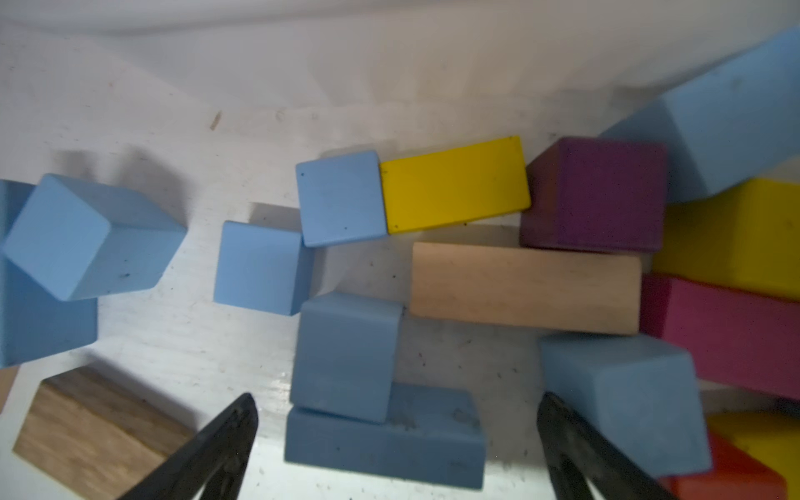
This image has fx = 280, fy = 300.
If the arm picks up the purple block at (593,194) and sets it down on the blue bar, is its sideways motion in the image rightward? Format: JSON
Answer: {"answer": "no"}
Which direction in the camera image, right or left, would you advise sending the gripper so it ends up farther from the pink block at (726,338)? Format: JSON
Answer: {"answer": "left"}
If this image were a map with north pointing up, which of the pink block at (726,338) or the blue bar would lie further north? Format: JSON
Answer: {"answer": "the pink block"}
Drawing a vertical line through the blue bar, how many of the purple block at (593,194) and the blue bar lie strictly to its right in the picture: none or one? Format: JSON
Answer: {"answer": "one"}
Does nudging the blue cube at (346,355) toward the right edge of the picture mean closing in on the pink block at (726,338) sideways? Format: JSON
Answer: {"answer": "yes"}
